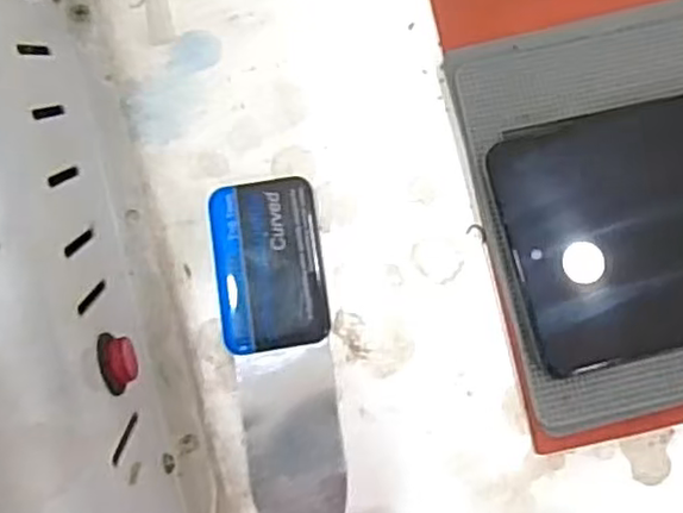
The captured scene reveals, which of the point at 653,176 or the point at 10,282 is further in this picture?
the point at 653,176

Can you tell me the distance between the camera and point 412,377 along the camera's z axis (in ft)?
0.85

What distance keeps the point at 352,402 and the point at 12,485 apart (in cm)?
10.7

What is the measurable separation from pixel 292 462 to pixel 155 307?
0.218 ft

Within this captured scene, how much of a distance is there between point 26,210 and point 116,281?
0.06 m

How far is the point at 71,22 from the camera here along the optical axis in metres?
0.27

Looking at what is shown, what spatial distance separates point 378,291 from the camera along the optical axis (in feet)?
0.86

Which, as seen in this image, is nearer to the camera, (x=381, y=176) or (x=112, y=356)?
(x=112, y=356)

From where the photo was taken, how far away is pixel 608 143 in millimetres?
247

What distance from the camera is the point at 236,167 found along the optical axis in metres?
0.27

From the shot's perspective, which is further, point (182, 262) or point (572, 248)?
point (182, 262)

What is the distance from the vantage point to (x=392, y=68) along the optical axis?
26.8cm

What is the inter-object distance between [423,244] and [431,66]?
63 mm

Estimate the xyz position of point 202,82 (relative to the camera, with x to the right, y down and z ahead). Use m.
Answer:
(-0.047, -0.061, 0.271)

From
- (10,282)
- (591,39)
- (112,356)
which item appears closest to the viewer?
(10,282)

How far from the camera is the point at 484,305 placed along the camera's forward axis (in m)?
0.26

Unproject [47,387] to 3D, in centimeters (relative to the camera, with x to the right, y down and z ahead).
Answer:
(-6.7, 2.9, 19.1)

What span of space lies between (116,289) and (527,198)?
5.29 inches

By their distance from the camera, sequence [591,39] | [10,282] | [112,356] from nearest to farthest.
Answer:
[10,282] < [112,356] < [591,39]

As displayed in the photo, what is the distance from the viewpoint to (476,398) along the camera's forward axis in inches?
10.11

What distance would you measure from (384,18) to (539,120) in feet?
0.22

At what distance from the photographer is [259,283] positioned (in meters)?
0.26

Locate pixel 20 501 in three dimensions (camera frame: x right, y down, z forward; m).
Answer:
(-0.068, 0.051, 0.183)
